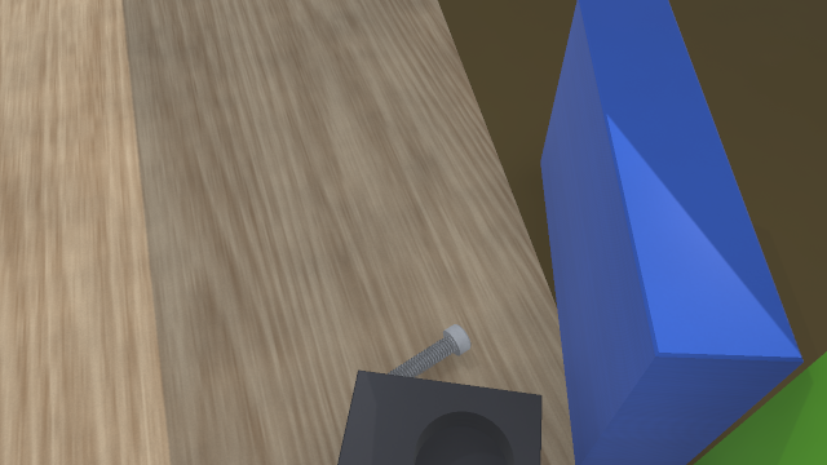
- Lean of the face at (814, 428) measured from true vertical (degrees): 0
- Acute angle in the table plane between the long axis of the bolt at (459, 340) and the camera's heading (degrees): 56
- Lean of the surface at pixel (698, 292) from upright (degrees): 90
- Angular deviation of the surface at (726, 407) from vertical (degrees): 0
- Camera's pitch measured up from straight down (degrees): 37
